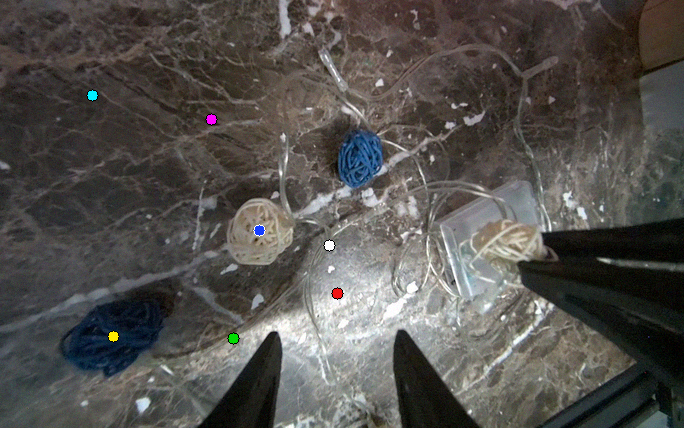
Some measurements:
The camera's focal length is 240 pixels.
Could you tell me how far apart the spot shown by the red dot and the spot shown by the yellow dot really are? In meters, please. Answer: 0.105
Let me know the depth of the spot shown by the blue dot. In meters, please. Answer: 0.121
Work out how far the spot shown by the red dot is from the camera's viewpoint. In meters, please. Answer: 0.149
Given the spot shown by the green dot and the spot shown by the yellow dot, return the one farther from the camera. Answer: spot shown by the green dot
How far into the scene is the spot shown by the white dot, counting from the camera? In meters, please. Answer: 0.147
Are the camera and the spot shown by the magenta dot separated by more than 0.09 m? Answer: Yes
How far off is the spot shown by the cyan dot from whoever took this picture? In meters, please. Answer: 0.111
